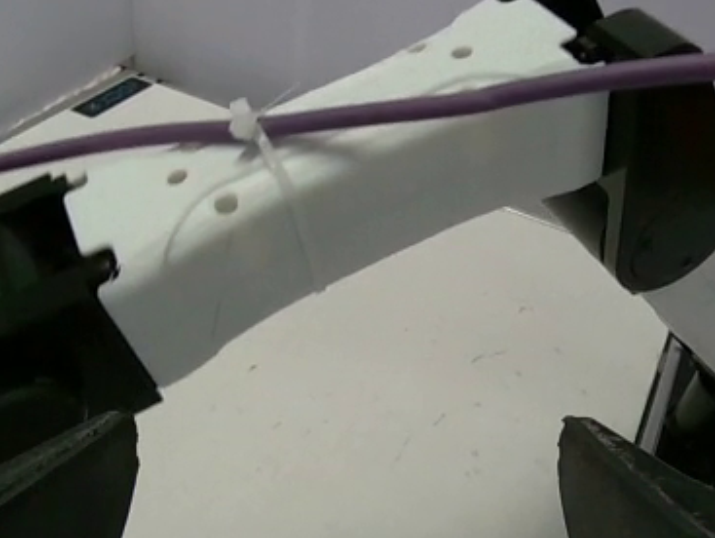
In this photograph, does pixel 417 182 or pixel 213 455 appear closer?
pixel 417 182

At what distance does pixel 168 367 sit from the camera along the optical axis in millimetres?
251

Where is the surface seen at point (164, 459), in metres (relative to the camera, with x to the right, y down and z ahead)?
(-0.138, 0.136, 0.537)

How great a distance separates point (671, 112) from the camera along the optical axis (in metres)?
0.26

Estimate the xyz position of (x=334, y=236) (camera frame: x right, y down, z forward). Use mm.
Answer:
(-8, -10, 258)

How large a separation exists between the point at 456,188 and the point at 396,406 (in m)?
0.36

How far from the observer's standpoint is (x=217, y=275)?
0.802ft

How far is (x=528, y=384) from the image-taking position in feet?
2.08

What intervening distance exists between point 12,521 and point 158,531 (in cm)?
42.5

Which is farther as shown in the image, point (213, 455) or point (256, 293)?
point (213, 455)

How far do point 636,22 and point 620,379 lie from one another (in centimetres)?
44.8

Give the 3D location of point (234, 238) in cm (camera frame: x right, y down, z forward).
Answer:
(-3.8, -0.9, 24.1)

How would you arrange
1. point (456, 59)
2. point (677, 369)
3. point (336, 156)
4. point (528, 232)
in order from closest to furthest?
point (336, 156) < point (456, 59) < point (677, 369) < point (528, 232)

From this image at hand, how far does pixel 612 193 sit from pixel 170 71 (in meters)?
0.85

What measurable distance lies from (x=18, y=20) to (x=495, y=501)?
27.91 inches

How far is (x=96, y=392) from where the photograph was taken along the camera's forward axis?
24.2 cm

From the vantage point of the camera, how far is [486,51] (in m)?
0.27

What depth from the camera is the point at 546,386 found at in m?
0.63

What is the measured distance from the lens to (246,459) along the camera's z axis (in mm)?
545

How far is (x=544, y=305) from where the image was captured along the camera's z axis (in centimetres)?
71.9

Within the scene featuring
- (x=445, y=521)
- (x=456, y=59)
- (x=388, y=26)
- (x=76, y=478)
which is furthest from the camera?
(x=388, y=26)

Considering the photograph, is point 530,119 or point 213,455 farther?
point 213,455

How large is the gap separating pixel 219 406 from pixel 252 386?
0.104 feet
